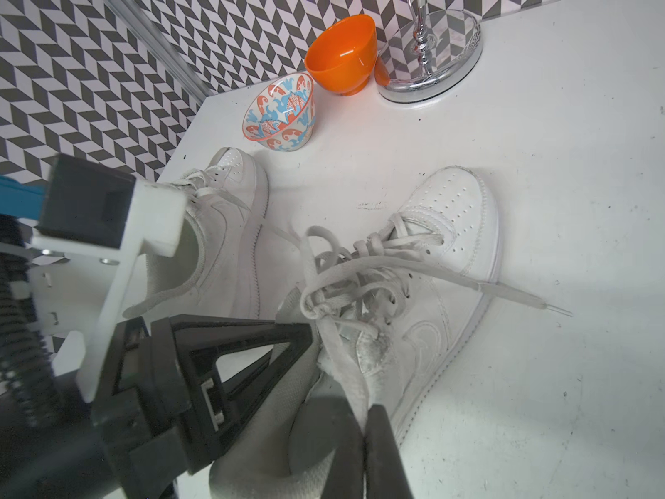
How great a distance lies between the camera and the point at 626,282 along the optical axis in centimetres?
19.0

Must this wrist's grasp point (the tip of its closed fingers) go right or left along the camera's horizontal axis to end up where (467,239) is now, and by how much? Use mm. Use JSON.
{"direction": "right", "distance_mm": 99}

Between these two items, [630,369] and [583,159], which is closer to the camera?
[630,369]

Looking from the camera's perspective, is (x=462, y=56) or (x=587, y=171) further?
(x=462, y=56)

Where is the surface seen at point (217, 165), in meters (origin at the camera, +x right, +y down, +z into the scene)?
(-0.154, -0.106, 0.388)

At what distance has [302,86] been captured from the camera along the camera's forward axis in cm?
42.1

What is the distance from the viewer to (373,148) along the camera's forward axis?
1.177 ft

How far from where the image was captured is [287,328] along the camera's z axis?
17.4 centimetres

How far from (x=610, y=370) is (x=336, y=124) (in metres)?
0.387

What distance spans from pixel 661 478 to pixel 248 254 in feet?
1.217

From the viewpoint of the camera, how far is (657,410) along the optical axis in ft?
0.517

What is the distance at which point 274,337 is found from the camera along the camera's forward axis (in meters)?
0.167

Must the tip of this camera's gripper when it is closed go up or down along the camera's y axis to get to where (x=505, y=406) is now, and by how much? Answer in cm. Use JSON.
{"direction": "down", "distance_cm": 5.1}

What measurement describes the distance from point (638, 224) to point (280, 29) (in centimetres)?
54.9

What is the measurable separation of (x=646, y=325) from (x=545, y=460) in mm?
109

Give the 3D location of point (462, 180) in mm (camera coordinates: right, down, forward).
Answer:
(108, -53, 228)

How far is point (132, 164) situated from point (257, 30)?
363 millimetres

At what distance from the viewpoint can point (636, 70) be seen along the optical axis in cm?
25.7

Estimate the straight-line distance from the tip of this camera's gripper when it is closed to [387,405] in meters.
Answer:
0.063

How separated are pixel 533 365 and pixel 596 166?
0.173 meters

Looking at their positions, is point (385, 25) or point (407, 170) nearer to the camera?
point (407, 170)

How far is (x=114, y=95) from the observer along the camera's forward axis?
0.573 metres

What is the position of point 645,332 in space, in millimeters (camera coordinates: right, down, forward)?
(208, 51, 174)

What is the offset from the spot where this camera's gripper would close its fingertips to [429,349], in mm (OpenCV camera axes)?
(58, 7, 81)

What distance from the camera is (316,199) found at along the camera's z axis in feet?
1.184

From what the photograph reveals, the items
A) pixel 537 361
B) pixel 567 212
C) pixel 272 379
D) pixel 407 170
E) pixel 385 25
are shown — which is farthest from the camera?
pixel 385 25

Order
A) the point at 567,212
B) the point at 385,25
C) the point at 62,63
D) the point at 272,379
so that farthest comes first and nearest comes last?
the point at 62,63 > the point at 385,25 > the point at 567,212 > the point at 272,379
